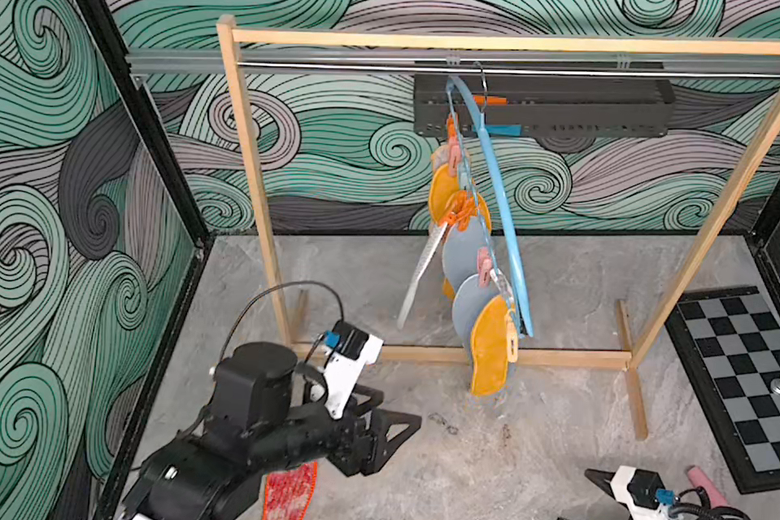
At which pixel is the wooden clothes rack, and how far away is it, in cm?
(629, 355), 99.1 cm
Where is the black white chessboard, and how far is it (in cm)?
(768, 417), 92.5 cm
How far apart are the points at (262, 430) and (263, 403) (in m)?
0.043
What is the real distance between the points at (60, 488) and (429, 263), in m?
0.615
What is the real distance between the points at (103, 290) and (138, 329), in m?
0.130
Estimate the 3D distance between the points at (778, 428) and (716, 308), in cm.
24.0
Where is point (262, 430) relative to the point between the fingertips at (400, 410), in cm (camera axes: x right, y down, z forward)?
-11.6, -1.2, -13.7
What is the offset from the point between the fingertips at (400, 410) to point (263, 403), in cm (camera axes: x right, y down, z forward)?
-10.6, -4.2, -16.5
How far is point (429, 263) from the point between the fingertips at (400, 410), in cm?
22.0
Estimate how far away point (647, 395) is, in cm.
99.2
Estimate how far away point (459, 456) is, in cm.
92.3
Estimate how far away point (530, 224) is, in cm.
125.6
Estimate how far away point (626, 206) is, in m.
1.239
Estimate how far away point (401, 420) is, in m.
0.632
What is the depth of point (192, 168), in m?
1.160
